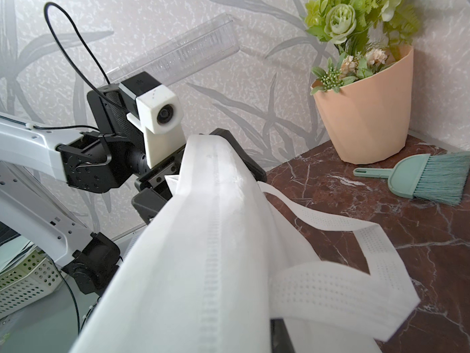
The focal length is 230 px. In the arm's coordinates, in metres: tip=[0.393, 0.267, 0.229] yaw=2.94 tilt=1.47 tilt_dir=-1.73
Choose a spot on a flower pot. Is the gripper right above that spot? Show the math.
Flower pot: at (365, 114)
Going straight down, the gripper lands at: (265, 322)
Error right in the picture ≈ 0.169 m
Error up in the picture ≈ 0.397 m
Picture right, in the arm's axes = (cos(yaw), sin(yaw)) = (cos(2.94), sin(2.94)) = (-0.980, 0.200)
Picture up, in the arm's axes = (-sin(yaw), cos(yaw)) = (-0.200, -0.980)
Move = error right × picture right + error up × picture up = 0.169 × (-0.980, 0.200) + 0.397 × (-0.200, -0.980) = (-0.245, -0.355) m
Target = tip + move = (0.393, 0.267) + (-0.245, -0.355) = (0.148, -0.088) m
Length of the move = √((-0.245)² + (-0.355)²) = 0.431 m
Lined up (within 0.02 m)? 0.431 ≥ 0.02, so no
